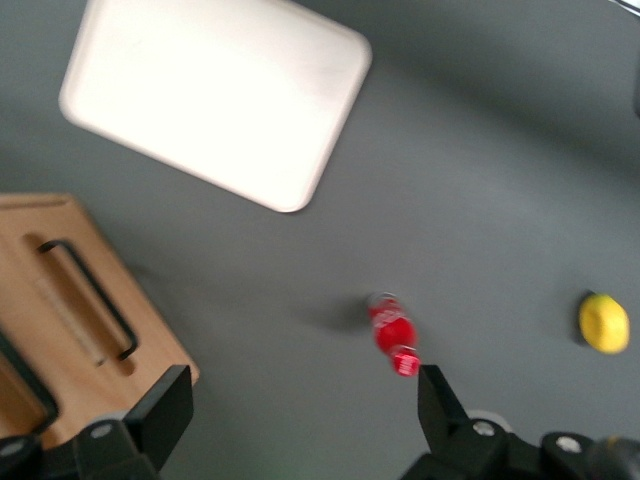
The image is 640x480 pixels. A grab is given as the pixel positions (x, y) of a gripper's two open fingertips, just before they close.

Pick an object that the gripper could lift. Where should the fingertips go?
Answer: [[379, 368], [420, 333]]

